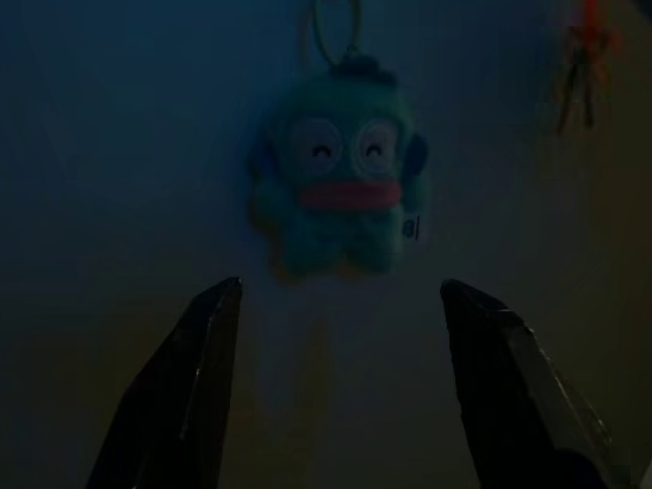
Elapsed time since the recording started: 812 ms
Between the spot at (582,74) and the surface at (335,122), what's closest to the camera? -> The surface at (335,122).
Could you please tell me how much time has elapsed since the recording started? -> 812 ms
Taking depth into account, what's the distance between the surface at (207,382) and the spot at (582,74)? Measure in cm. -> 30.7 centimeters.
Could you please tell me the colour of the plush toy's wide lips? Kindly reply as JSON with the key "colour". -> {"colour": "pink"}
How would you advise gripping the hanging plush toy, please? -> Gently, around its soft body
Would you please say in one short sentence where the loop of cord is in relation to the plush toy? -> The loop of cord is above the plush toy, at the top of its head.
